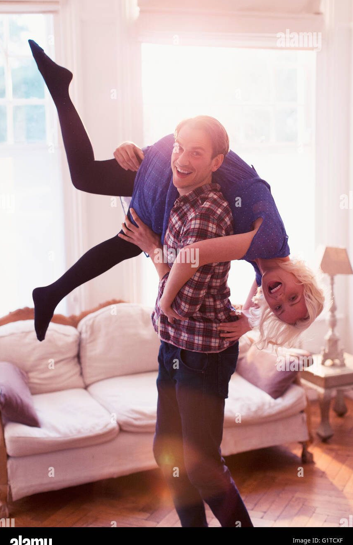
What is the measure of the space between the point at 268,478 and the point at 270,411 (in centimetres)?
42

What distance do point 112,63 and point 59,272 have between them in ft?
5.09

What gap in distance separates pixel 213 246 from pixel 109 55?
2708 millimetres

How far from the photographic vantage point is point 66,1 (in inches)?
146

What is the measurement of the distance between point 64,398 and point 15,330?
1.85ft

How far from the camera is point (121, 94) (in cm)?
387

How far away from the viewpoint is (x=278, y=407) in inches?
134

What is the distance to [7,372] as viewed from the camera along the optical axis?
3203mm

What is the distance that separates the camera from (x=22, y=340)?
3513 millimetres

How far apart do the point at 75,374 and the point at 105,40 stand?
233cm

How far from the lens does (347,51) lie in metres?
4.41

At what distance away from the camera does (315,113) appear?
4.48 m

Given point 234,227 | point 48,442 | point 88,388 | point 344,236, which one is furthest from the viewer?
point 344,236

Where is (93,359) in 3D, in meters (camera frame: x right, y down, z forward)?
(-0.56, 0.59, 3.66)

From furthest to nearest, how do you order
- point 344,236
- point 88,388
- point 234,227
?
1. point 344,236
2. point 88,388
3. point 234,227

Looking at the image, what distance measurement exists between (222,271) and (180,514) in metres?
0.98

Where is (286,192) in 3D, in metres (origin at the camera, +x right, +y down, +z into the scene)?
(0.92, -0.66, 4.52)

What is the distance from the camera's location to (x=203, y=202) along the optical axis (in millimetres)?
1739

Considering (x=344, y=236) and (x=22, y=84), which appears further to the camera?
(x=344, y=236)

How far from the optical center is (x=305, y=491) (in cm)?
322

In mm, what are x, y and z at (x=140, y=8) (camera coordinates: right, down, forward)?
(-262, -1903, 3908)

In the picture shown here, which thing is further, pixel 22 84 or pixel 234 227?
pixel 22 84
